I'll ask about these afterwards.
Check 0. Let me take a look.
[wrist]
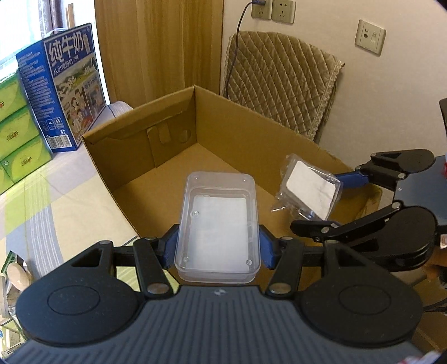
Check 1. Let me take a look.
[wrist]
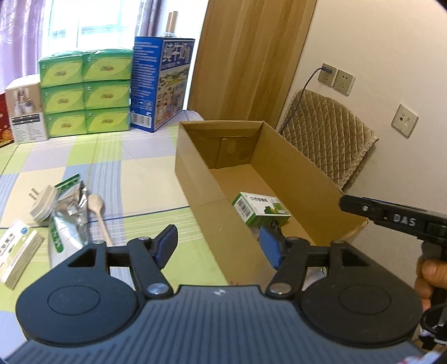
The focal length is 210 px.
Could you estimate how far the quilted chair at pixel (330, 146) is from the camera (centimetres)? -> 71.5
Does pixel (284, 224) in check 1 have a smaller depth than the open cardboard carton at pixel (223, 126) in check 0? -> No
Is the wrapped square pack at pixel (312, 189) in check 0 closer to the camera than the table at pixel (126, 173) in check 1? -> Yes
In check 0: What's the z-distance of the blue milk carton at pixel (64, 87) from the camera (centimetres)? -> 33.2
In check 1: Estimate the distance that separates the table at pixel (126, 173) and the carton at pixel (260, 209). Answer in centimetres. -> 30.0
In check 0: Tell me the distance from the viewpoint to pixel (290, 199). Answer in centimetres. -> 18.3
